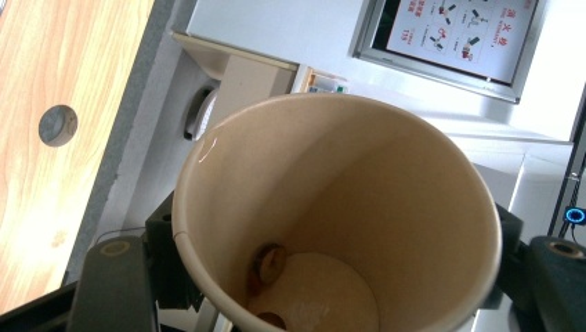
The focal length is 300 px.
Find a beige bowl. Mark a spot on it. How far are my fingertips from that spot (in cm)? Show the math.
Where the fingertips would meet: pixel (315, 183), depth ≈ 11.2 cm
Beige bowl: pixel (324, 176), depth ≈ 12.5 cm
Forward = object depth − fingertip depth = 12.5 − 11.2 = 1.3 cm
Right of the fingertips ≈ 0.5 cm
Down from the fingertips ≈ -0.2 cm
Straight-line distance = √(forward² + right² + down²) = √(1.3² + 0.5² + (-0.2)²) = 1.4 cm
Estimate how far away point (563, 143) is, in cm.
138.9
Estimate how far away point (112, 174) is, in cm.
139.3
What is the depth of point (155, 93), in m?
1.520
